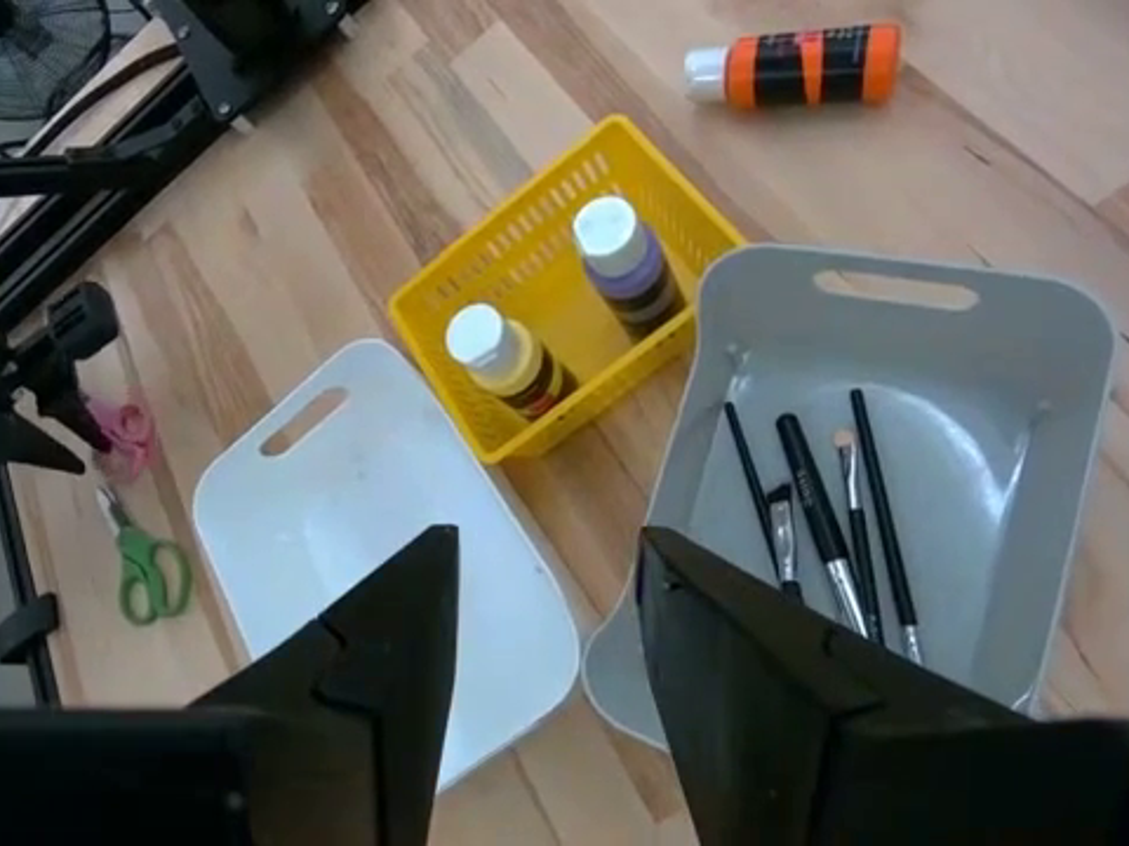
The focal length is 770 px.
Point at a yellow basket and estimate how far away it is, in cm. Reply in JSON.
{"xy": [511, 266], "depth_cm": 41.9}
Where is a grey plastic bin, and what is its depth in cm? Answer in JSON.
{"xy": [977, 356], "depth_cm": 30.9}
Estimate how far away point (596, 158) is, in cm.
39.0
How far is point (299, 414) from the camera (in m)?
0.424
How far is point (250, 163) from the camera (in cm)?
56.8
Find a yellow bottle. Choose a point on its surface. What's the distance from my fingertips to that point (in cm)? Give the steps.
Where the fingertips would meet: at (552, 558), depth ≈ 10.9 cm
Yellow bottle: at (495, 348), depth ≈ 32.1 cm
Forward = object depth - fingertip depth = 32.1 - 10.9 = 21.2 cm
Right of the fingertips ≈ -0.3 cm
Down from the fingertips ≈ -5.1 cm
Total distance = sqrt(forward^2 + right^2 + down^2) = sqrt(21.2^2 + (-0.3)^2 + (-5.1)^2) = 21.8 cm
